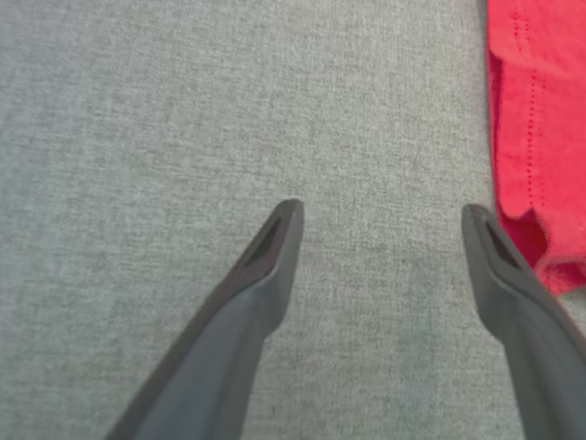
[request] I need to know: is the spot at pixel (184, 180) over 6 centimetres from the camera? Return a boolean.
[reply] true
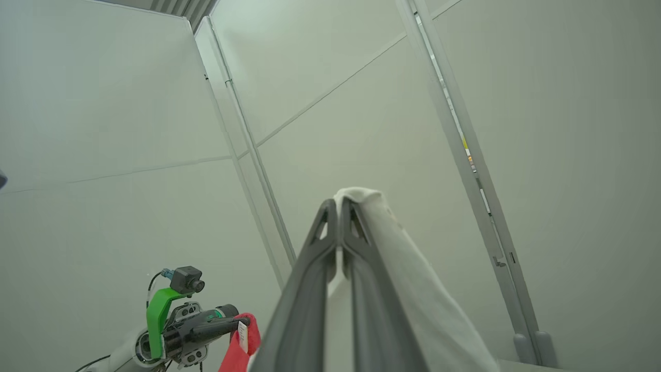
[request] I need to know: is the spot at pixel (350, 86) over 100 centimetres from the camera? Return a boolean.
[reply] false
